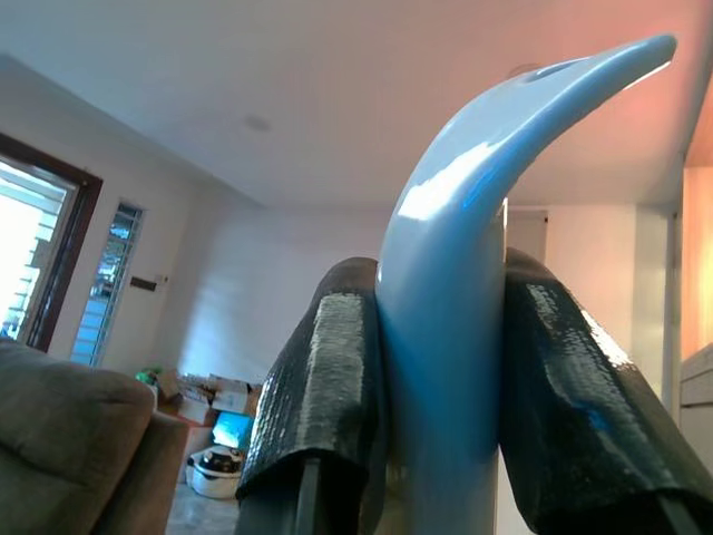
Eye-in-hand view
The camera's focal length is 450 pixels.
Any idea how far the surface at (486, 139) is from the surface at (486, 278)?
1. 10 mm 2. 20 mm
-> 2. 20 mm
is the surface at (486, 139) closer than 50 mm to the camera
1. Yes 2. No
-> 2. No
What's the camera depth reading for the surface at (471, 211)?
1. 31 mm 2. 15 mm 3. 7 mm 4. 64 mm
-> 4. 64 mm
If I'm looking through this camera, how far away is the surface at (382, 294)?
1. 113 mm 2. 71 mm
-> 2. 71 mm
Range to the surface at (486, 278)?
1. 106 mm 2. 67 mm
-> 2. 67 mm
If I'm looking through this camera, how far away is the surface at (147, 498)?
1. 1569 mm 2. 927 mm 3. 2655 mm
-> 2. 927 mm
